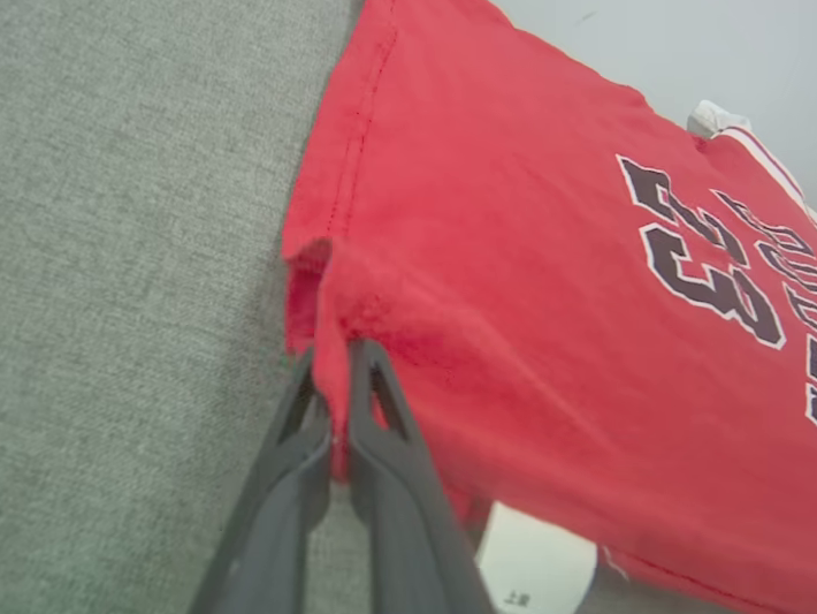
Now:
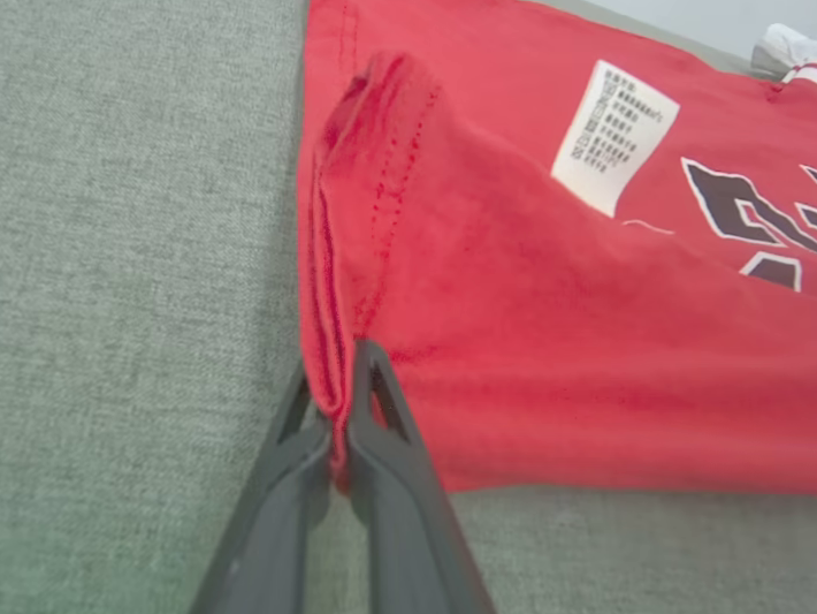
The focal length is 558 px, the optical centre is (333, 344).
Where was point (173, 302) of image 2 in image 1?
[187, 236]
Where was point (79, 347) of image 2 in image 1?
[101, 256]
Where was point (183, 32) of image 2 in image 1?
[223, 11]
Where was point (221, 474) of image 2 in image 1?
[210, 385]
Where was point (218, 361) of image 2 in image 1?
[219, 292]
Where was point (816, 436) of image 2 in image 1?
[706, 454]
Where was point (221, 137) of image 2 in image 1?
[246, 108]
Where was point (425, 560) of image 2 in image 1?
on the gripper
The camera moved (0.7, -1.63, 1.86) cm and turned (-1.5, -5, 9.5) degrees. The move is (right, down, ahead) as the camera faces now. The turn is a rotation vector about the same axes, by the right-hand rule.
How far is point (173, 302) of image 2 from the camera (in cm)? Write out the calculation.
In image 1: (187, 236)
Lens distortion: small
Without the rotation = (187, 236) rotated by (1.5, 5, -9.5) degrees = (221, 244)
Parallax in y = 244 - 302 = -58 px
Pixels from centre = 244 - 344 = -100 px
Depth = (focal length * move down - pixels from centre * move ahead) / parallax = (558 * (-1.63) - (-100) * 1.86) / (-58) = (-909.54 - (-186)) / (-58) = -723.54 / (-58) = 12.5 cm
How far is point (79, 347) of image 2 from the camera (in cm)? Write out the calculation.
In image 1: (101, 256)
Lens distortion: small
Without the rotation = (101, 256) rotated by (1.5, 5, -9.5) degrees = (143, 279)
Parallax in y = 279 - 347 = -68 px
Pixels from centre = 279 - 344 = -65 px
Depth = (focal length * move down - pixels from centre * move ahead) / parallax = (558 * (-1.63) - (-65) * 1.86) / (-68) = (-909.54 - (-120.9)) / (-68) = -788.64 / (-68) = 11.6 cm
